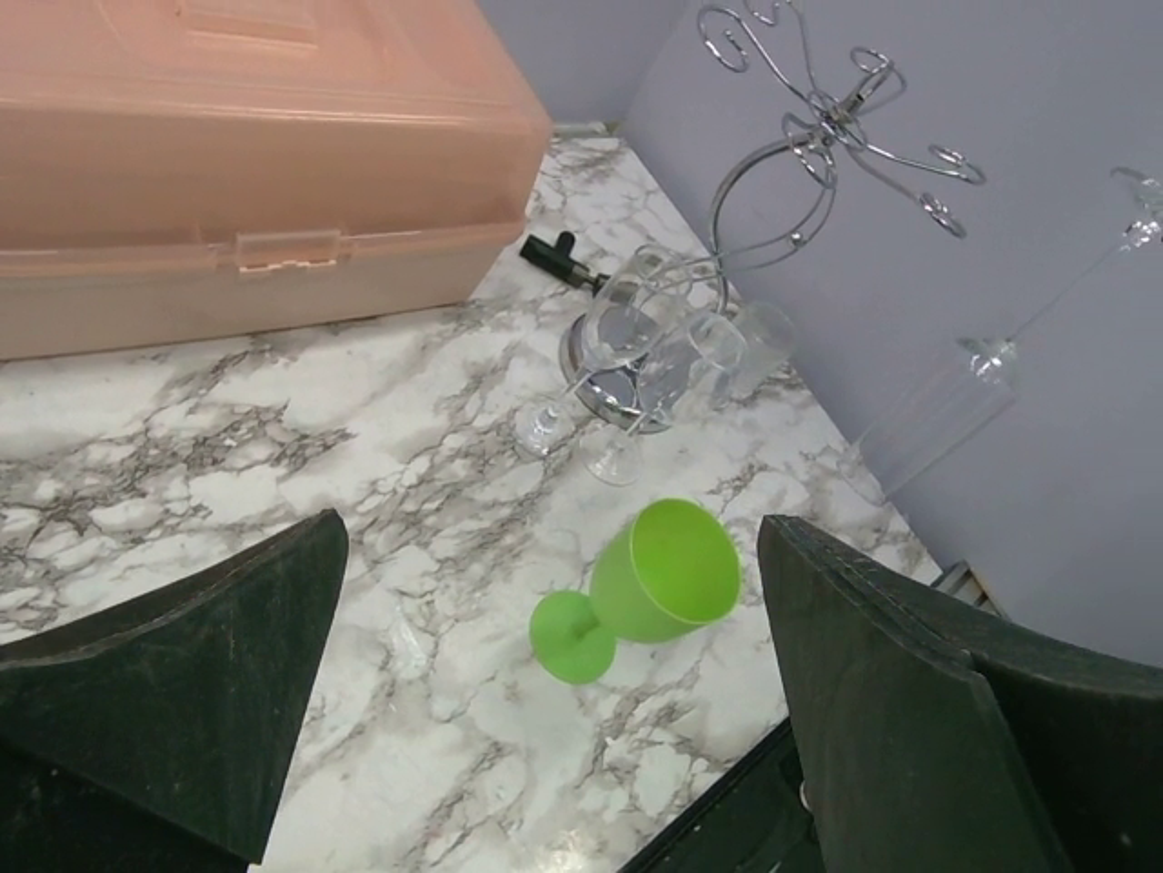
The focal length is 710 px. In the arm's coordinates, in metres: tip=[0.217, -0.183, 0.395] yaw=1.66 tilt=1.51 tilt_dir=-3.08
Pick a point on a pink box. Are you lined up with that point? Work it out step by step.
Pink box: at (224, 168)
Spot straight below the gripper: (299, 812)
Offset right in the picture ≈ -0.141 m
Offset up in the picture ≈ 0.314 m
Picture right, in the arm's axes = (cos(yaw), sin(yaw)) = (cos(1.66), sin(1.66)) = (-0.089, 0.996)
Picture up, in the arm's axes = (-sin(yaw), cos(yaw)) = (-0.996, -0.089)
Move = offset right * picture right + offset up * picture up = -0.141 * (-0.089, 0.996) + 0.314 * (-0.996, -0.089) = (-0.300, -0.168) m
Goal = tip + move = (0.217, -0.183) + (-0.300, -0.168) = (-0.083, -0.351) m
Length of the move = sqrt((-0.300)^2 + (-0.168)^2) = 0.344 m
Lined up (within 0.02 m)? 0.344 >= 0.02, so no
